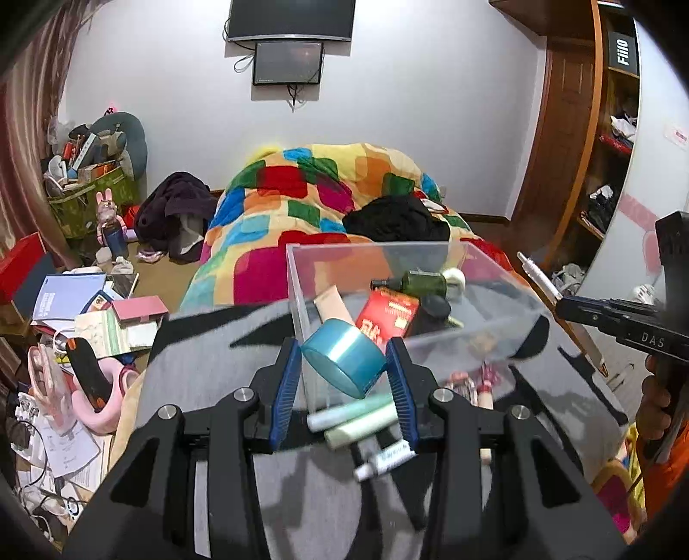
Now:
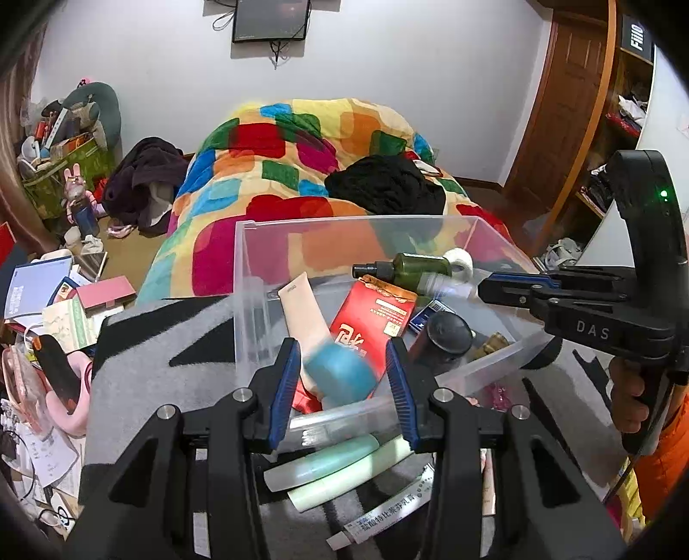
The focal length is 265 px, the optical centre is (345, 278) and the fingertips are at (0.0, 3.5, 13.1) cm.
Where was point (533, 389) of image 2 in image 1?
[519, 374]
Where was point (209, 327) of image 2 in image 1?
[262, 323]
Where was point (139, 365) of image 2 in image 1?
[200, 349]
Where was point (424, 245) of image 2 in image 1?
[426, 267]
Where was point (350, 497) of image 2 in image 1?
[372, 440]
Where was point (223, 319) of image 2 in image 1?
[272, 318]
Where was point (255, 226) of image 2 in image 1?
[300, 249]
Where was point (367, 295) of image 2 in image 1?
[382, 300]
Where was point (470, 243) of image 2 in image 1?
[464, 265]
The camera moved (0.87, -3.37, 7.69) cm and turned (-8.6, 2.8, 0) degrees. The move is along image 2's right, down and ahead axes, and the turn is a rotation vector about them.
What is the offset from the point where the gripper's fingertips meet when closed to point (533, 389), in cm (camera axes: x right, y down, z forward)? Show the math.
In image 1: (519, 374)
Lens distortion: too large to triangulate
Estimated depth ≈ 18.6 cm
Right of the camera ≈ 17.7 cm
Down from the camera ≈ 10.5 cm
From the fingertips = (right, down, depth) − fingertips = (17.7, 10.5, 18.6) − (0.0, 3.5, 13.1) = (17.7, 7.0, 5.5) cm
If I closed now, would that point be between the fingertips? no
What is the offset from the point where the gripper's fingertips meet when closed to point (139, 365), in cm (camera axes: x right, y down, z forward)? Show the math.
In image 1: (200, 349)
Lens distortion: too large to triangulate
Estimated depth ≈ 15.9 cm
Right of the camera ≈ -16.8 cm
Down from the camera ≈ 7.2 cm
From the fingertips = (right, down, depth) − fingertips = (-16.8, 7.2, 15.9) − (0.0, 3.5, 13.1) = (-16.8, 3.7, 2.8) cm
If I closed now, would that point be between the fingertips? no
